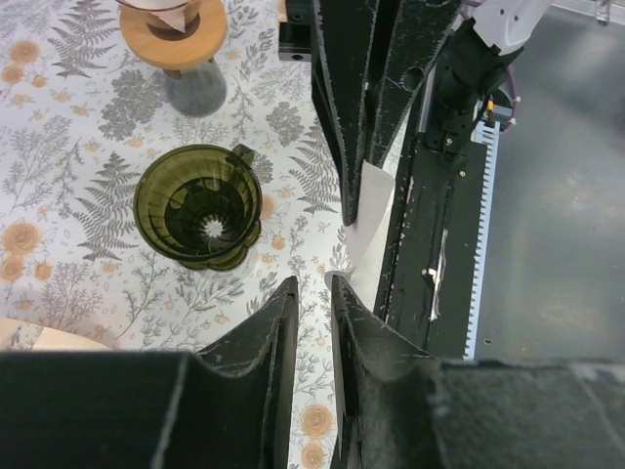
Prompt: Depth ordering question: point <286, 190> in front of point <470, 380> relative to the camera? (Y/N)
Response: N

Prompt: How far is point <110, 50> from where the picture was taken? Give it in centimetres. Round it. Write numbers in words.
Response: fifty-eight centimetres

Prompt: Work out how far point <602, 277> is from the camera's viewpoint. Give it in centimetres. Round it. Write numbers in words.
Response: fifty-six centimetres

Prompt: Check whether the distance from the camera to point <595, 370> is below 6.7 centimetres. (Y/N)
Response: Y

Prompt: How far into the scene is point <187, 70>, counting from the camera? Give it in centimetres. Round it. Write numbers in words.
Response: forty-nine centimetres

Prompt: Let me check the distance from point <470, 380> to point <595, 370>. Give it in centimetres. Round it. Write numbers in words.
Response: one centimetre

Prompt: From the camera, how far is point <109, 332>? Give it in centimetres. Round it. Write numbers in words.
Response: forty-eight centimetres

